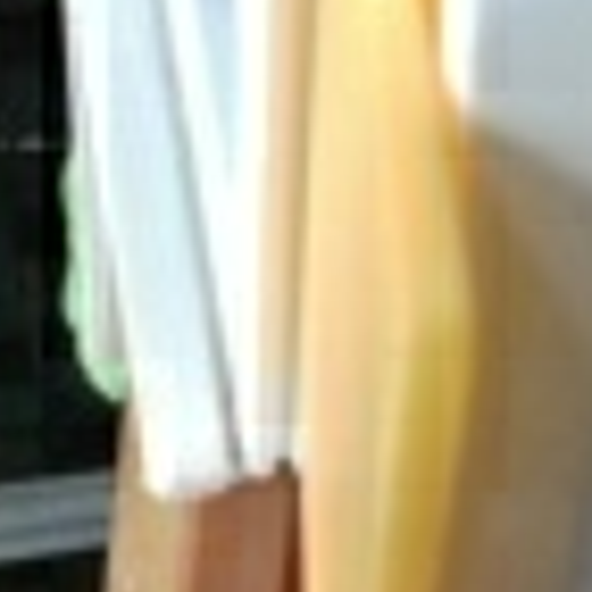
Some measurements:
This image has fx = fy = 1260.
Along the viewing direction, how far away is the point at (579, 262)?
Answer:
0.068 m.
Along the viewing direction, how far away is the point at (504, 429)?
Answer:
0.073 m.
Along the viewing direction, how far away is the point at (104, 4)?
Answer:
0.172 m.
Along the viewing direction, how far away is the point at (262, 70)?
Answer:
0.116 m.
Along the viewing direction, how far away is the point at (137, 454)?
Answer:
0.208 m.
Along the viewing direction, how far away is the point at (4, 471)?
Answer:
0.752 m.
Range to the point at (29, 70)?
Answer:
0.662 m.
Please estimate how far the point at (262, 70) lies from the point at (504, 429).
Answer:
0.054 m.
